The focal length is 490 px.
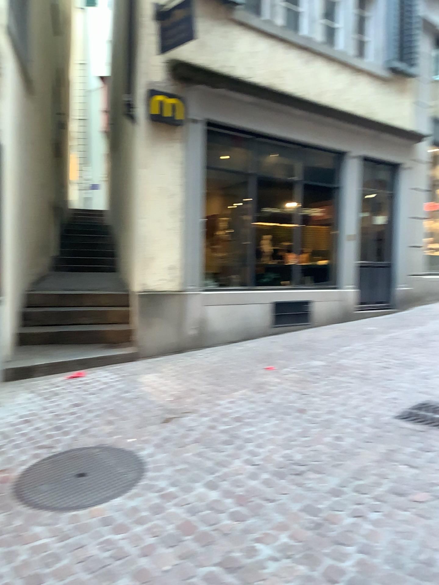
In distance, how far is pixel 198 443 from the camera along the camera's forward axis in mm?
3113

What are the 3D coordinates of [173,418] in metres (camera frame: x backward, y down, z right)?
(-3.54, 0.96, -0.33)

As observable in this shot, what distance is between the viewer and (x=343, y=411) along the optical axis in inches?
141

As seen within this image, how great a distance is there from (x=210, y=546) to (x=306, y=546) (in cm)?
41

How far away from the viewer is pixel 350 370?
457 centimetres

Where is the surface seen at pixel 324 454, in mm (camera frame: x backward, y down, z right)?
(-2891, 1001, 630)

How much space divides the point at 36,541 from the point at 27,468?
74cm

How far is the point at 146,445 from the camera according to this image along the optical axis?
10.2ft

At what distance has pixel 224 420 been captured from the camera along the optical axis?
347 centimetres

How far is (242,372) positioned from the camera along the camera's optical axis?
461 cm

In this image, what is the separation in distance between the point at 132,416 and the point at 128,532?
4.63 ft

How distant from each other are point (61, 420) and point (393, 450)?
227 cm

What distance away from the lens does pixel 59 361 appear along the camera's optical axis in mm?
4867

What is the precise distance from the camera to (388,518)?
7.23 feet

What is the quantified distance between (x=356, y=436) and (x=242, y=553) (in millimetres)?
1354

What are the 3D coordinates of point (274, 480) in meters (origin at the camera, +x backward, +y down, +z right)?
(-2.62, 1.04, 0.30)

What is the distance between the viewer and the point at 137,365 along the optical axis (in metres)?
4.91
